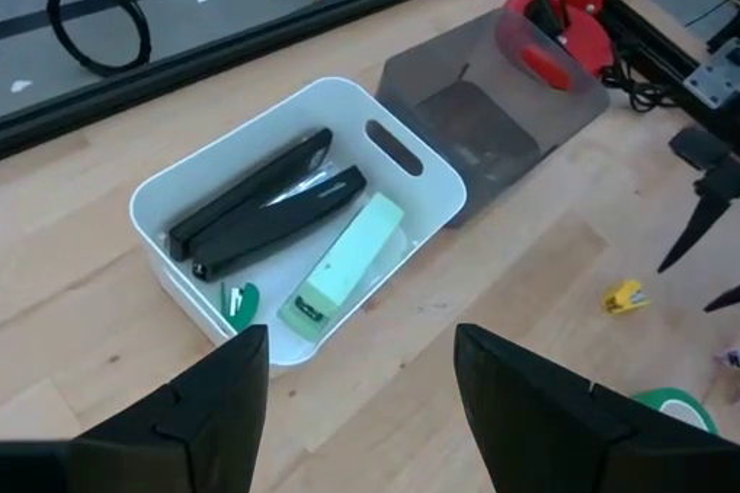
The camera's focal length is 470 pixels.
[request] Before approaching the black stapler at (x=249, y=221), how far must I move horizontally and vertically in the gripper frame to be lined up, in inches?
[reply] left 2.2 in, down 1.2 in
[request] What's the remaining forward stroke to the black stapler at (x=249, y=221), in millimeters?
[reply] 213 mm
